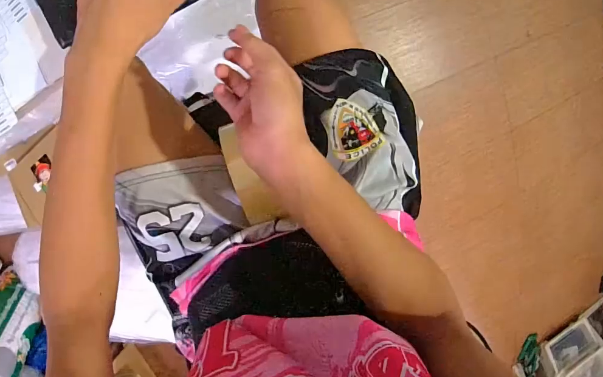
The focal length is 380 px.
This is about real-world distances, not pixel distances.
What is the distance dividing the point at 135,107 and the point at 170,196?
4.50 inches

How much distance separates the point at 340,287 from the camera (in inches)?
13.88

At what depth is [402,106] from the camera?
446 millimetres

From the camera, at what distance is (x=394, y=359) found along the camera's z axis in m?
0.228

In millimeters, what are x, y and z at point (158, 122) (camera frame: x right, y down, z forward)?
(-166, -79, 411)

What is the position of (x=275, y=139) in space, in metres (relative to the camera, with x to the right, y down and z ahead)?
(-0.020, -0.039, 0.294)

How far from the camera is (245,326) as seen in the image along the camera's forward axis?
328 millimetres

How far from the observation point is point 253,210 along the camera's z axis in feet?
1.348

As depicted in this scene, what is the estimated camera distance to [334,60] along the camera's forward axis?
38.2cm

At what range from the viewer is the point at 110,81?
24.6 cm

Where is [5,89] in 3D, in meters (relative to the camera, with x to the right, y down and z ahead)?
(-0.297, -0.105, 0.285)

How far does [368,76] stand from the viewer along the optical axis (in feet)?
1.311

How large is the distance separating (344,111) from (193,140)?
0.616 feet

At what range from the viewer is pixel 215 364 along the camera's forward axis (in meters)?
0.272
